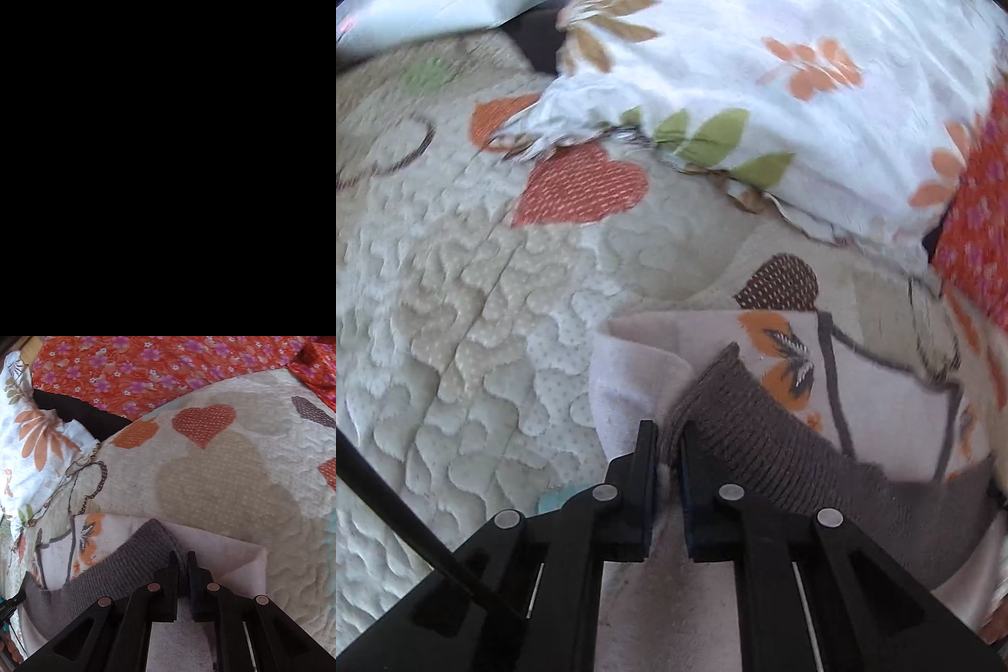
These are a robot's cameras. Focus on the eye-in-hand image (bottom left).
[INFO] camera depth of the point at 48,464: 25 centimeters
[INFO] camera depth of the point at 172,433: 20 centimeters
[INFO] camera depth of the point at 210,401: 20 centimeters
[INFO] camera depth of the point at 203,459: 16 centimeters
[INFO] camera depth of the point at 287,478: 11 centimeters
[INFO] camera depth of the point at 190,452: 17 centimeters
